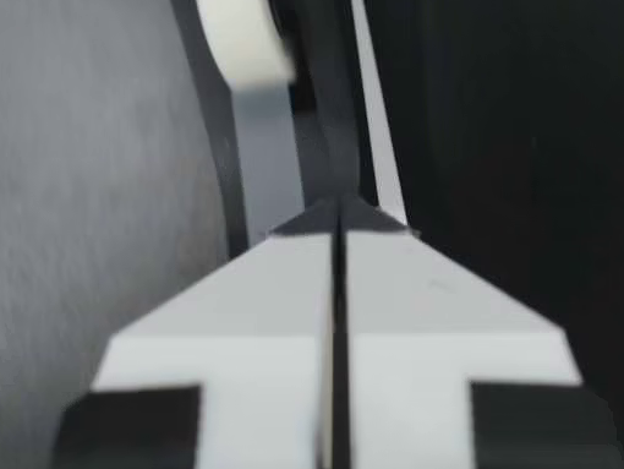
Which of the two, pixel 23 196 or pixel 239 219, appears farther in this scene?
pixel 23 196

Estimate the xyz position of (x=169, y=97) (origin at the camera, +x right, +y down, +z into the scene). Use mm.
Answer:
(-55, -53, 301)

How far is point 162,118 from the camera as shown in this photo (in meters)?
0.30

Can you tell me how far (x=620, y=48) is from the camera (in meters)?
0.27

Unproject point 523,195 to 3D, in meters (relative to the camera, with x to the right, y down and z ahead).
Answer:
(0.076, -0.014, 0.278)

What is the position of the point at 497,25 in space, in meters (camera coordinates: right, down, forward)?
(0.065, -0.074, 0.272)

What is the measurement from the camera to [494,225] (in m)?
0.28

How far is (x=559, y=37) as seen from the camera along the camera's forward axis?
0.27 meters

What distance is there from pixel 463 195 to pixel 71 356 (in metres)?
0.17

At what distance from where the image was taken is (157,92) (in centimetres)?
30.1

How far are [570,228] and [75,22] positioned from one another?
203 millimetres

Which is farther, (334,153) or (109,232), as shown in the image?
(109,232)

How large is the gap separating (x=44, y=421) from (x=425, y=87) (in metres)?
0.21

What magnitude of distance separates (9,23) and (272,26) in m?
0.13

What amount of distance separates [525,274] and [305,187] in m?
0.09

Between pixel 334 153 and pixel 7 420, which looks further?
pixel 7 420

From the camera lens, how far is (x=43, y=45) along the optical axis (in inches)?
12.16

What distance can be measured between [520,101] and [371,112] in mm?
53

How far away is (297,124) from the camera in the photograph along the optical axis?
24.7 cm

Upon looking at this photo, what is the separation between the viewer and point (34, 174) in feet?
1.04

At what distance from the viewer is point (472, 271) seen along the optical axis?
0.932ft
